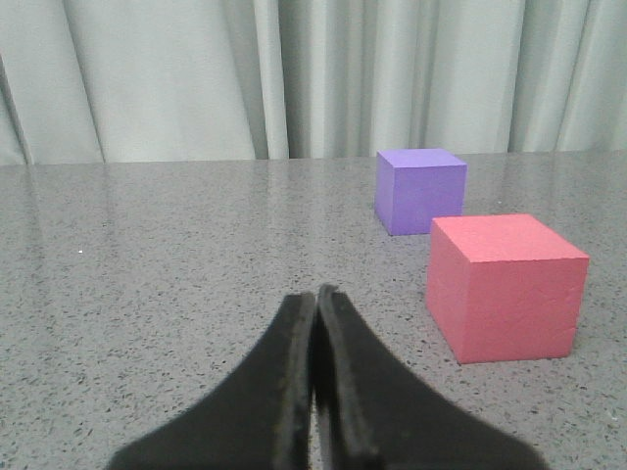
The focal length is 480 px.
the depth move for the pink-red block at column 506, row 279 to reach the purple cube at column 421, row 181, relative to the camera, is farther
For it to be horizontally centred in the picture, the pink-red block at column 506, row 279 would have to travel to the left.
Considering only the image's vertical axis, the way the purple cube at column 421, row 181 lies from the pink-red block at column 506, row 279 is up.
